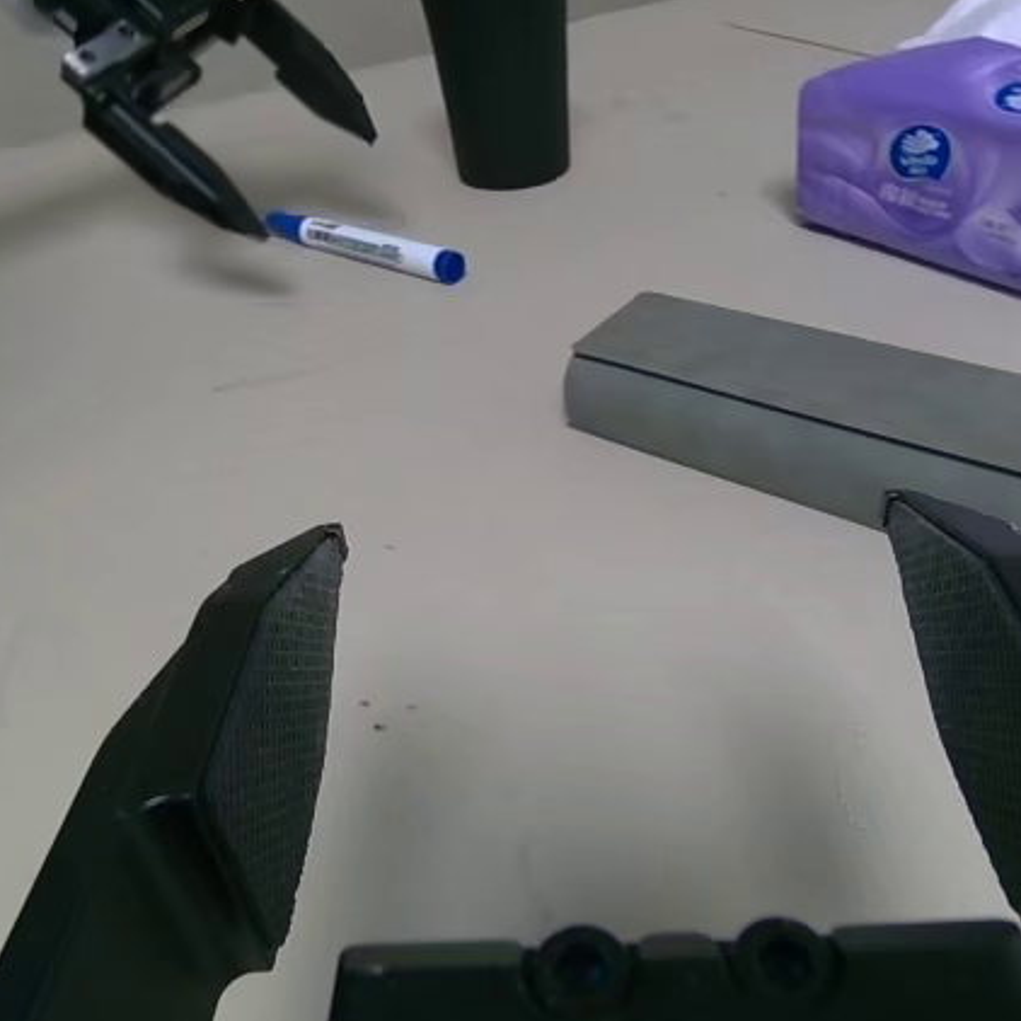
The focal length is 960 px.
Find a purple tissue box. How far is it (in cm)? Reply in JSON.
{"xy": [1010, 168], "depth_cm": 32.9}
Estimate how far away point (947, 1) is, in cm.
76.5
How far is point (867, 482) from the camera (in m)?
0.245
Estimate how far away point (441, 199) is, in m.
0.492
